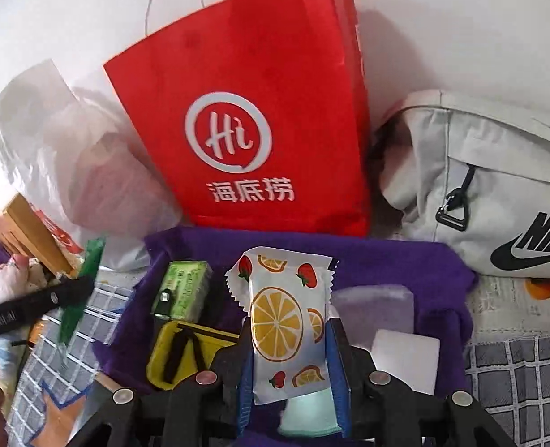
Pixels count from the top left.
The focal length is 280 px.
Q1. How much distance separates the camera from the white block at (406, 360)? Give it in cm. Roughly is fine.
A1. About 16 cm from the camera.

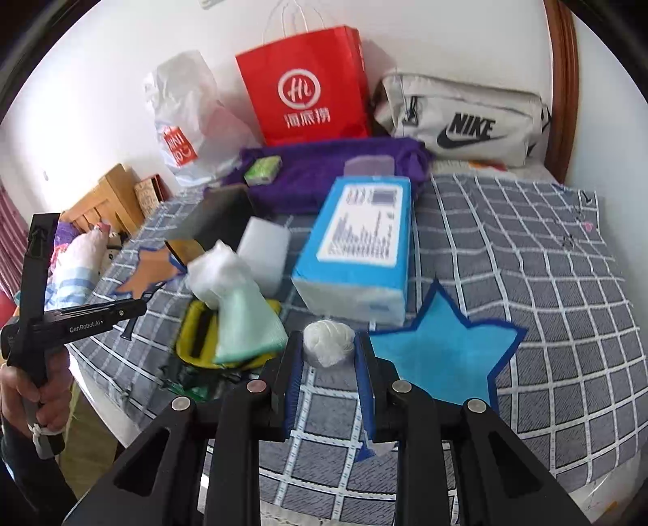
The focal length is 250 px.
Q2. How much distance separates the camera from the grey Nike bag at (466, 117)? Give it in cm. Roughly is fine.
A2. About 33 cm from the camera.

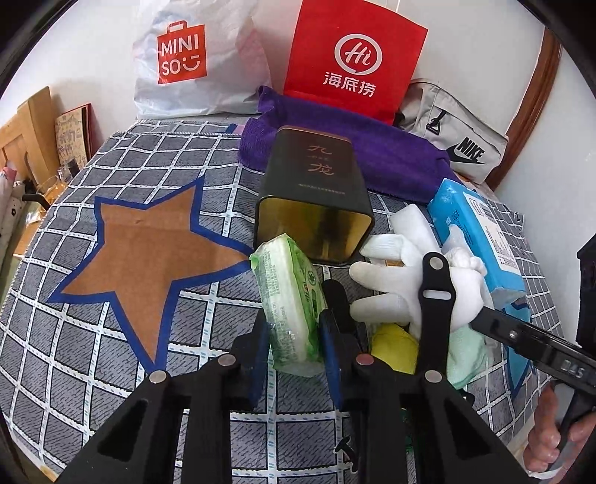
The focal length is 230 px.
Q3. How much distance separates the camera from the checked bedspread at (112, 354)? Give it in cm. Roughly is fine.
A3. About 11 cm from the camera.

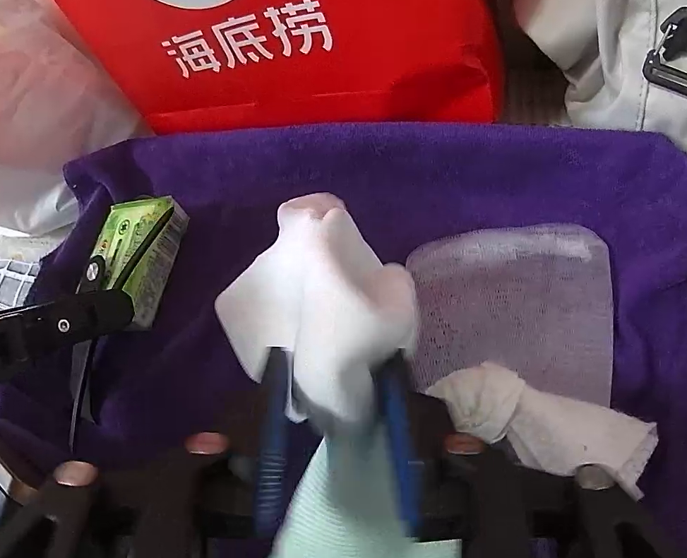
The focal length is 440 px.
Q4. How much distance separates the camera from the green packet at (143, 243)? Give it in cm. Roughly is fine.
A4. About 22 cm from the camera.

